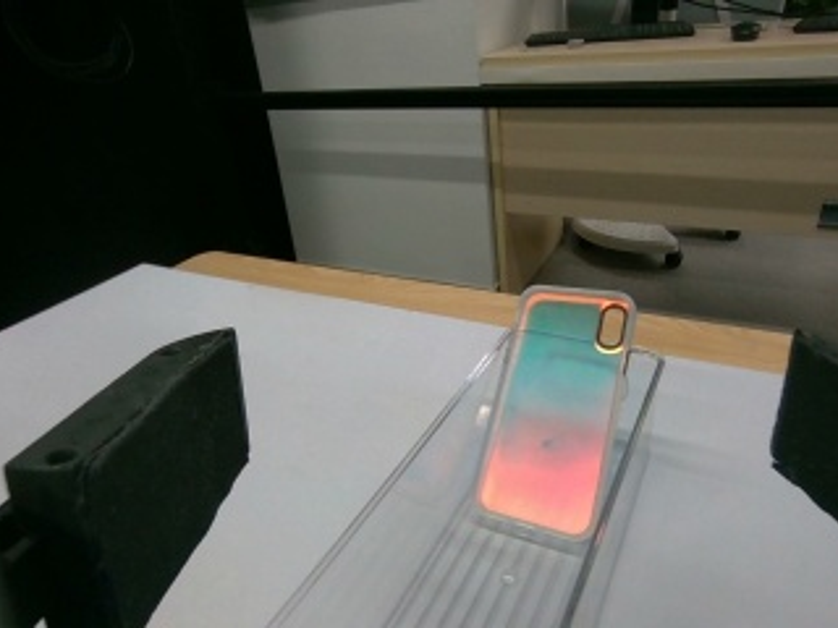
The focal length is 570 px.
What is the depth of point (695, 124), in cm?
128.8
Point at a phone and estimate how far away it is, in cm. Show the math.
Pixel: (561, 396)
Opposite edges: (531, 526), (582, 291)
Size in the image = √((582 - 531)² + (526 - 291)²) = 240 px
Actual size ≈ 14.3 cm
Distance = focal length × actual size / size in the image = 570 × 14.3 / 240 = 34.0 cm
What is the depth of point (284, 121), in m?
1.769
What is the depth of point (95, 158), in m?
1.368
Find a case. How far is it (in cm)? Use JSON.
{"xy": [433, 563], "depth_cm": 30.3}
